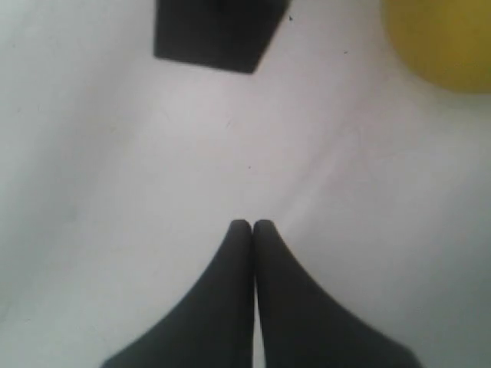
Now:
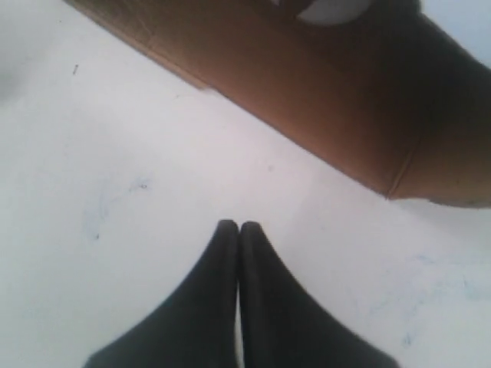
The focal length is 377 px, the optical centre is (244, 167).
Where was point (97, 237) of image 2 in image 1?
out of view
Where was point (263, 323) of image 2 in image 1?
on the gripper
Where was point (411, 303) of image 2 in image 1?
out of view
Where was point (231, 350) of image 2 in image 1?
on the gripper
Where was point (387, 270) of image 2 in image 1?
out of view
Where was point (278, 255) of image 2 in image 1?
on the gripper
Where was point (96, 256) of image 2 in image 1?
out of view
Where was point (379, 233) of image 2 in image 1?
out of view
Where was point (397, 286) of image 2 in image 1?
out of view
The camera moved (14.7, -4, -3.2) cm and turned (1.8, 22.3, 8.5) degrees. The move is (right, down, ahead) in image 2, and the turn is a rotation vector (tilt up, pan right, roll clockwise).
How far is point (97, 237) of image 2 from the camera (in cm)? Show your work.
Same point in image 1: out of view, so can't triangulate
Depth ≈ 20.1 cm
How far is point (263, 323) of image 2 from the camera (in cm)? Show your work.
Same point in image 1: it moves with the camera, so can't triangulate
Depth ≈ 6.7 cm
